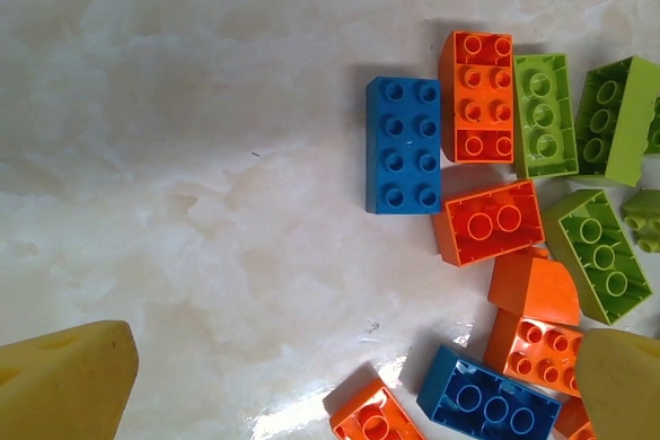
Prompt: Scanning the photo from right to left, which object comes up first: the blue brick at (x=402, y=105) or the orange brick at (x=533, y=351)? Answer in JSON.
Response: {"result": "the orange brick"}

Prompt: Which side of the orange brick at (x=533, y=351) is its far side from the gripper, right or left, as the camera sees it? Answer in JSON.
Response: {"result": "right"}

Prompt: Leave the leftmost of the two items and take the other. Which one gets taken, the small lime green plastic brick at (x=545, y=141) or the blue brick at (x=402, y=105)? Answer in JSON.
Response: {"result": "the small lime green plastic brick"}

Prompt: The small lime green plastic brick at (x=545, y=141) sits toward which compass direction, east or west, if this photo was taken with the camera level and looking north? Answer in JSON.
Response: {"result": "east"}

